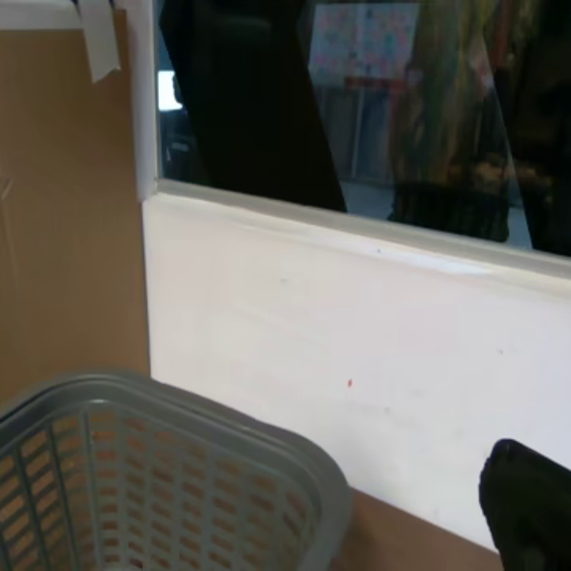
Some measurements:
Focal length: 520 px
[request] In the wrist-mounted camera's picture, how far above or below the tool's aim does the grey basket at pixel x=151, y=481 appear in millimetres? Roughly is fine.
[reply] down by 321
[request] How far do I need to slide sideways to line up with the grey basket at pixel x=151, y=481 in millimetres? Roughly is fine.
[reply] left by 80
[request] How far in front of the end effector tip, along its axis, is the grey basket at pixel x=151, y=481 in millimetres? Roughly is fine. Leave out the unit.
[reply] 298
